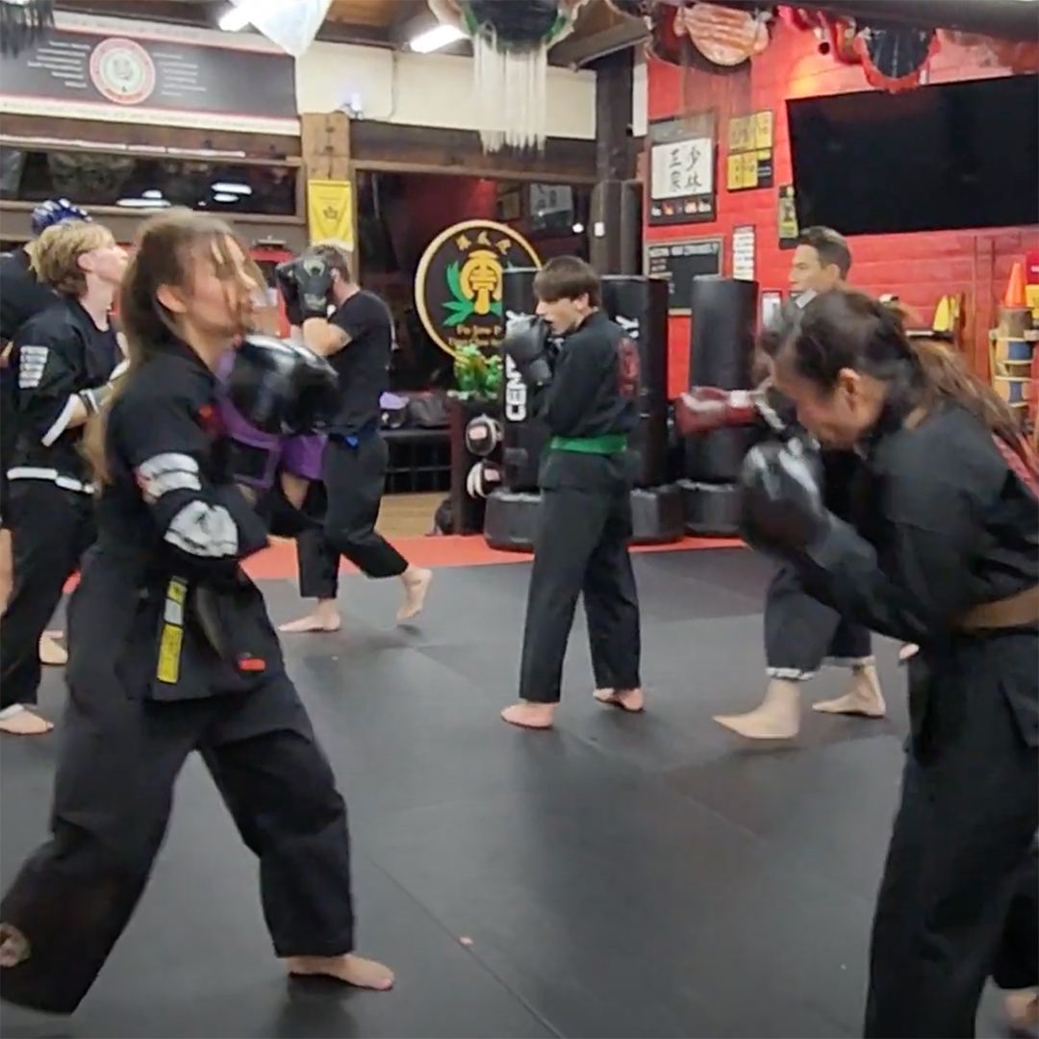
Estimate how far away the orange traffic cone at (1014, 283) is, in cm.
602.0
